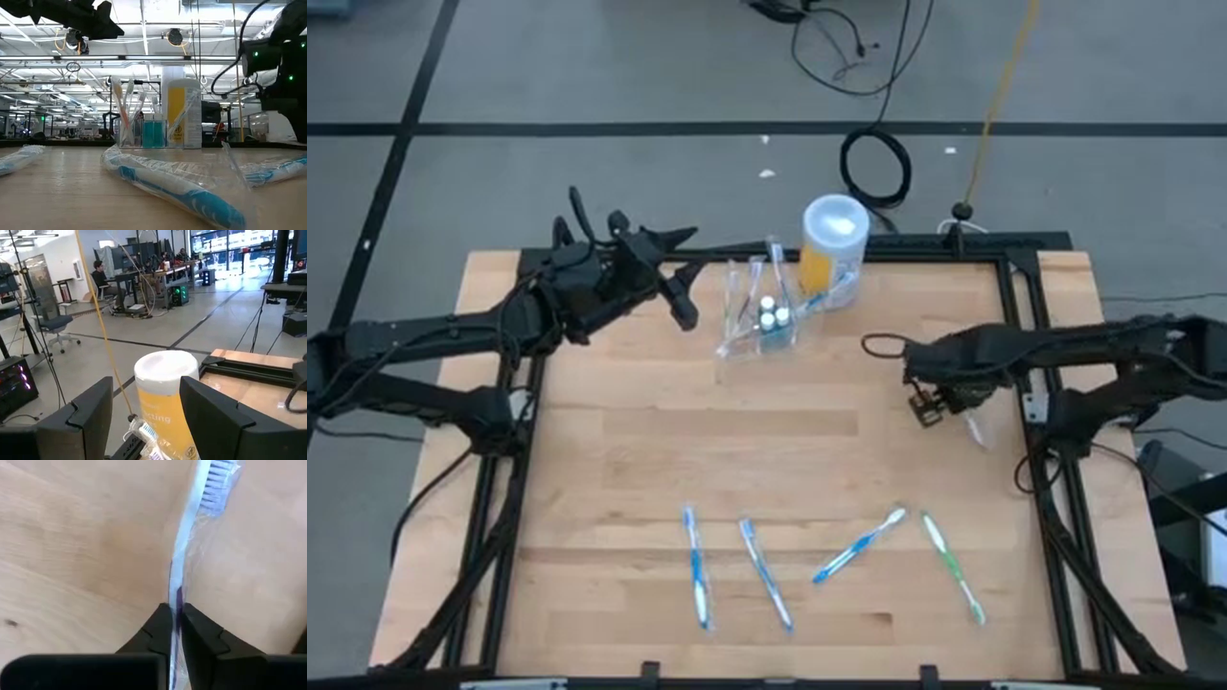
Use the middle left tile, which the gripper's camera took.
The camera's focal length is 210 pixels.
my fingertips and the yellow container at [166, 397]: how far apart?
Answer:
0.22 meters
